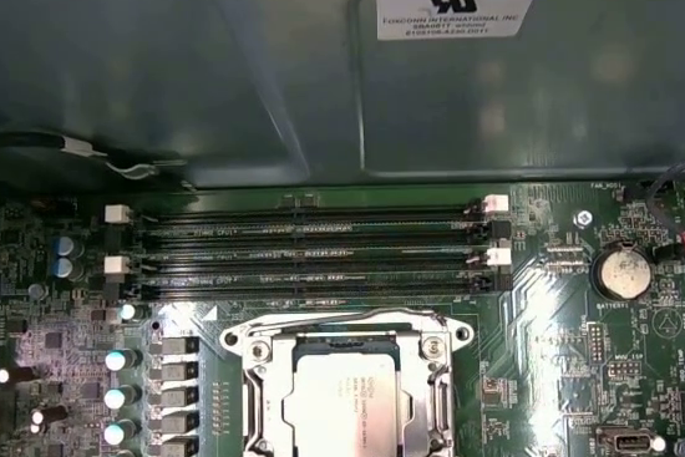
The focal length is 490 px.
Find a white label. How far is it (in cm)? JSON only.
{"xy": [437, 13], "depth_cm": 9.7}
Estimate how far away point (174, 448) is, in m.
0.191
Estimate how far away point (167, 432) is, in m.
0.192
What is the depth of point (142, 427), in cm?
19.9
